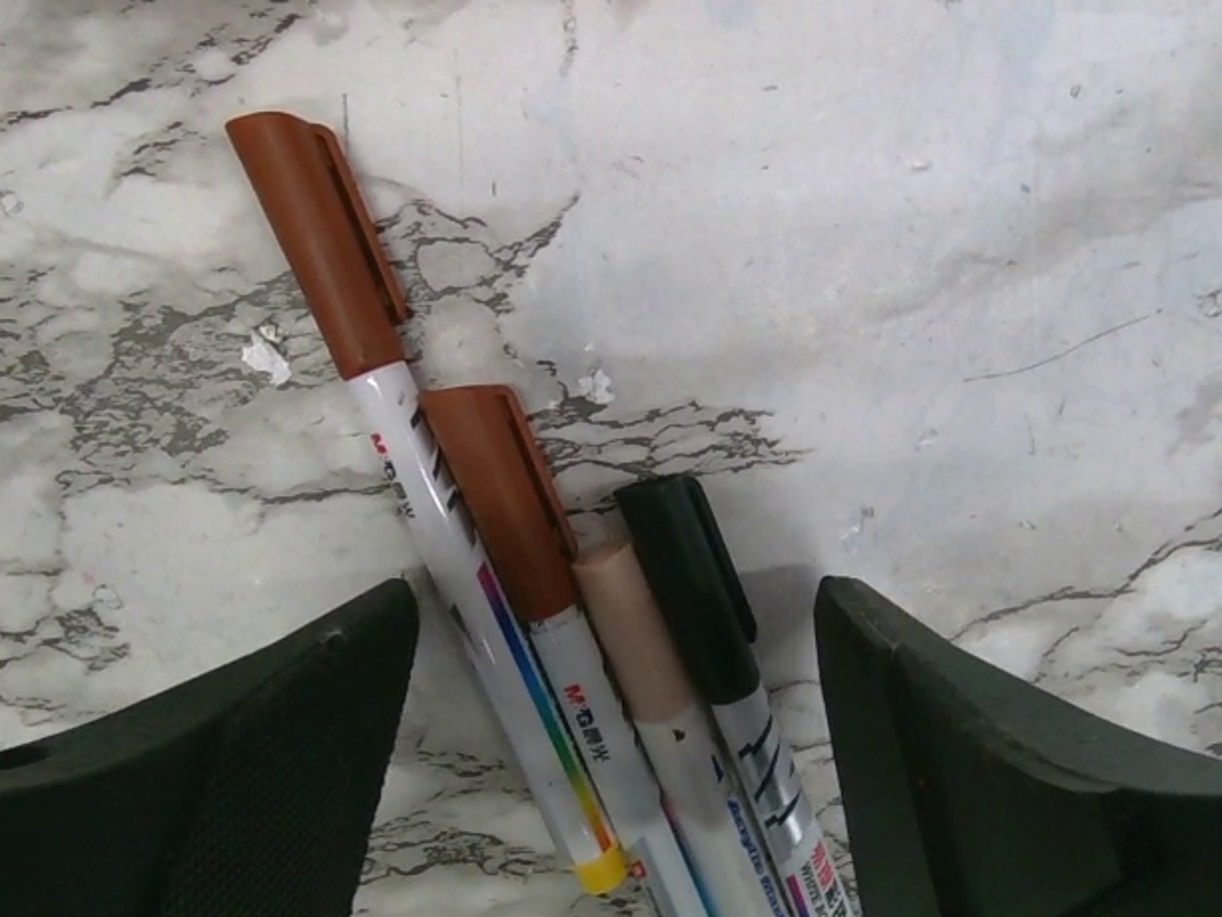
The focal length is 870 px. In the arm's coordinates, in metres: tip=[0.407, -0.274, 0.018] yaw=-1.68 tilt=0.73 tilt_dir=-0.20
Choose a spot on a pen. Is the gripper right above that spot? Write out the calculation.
Pen: at (286, 148)
Where the gripper would land: (613, 596)
Offset right in the image ≈ -0.050 m
Offset up in the image ≈ 0.072 m
Image right, in the arm's axes = (cos(yaw), sin(yaw)) = (cos(-1.68), sin(-1.68)) = (-0.109, -0.994)
Image up, in the arm's axes = (-sin(yaw), cos(yaw)) = (0.994, -0.109)
Move = offset right * image right + offset up * image up = -0.050 * (-0.109, -0.994) + 0.072 * (0.994, -0.109) = (0.077, 0.042) m
Goal = tip + move = (0.407, -0.274) + (0.077, 0.042) = (0.484, -0.232) m
Distance to move = sqrt(0.077^2 + 0.042^2) = 0.088 m
Lined up (within 0.02 m)? 0.088 >= 0.02, so no
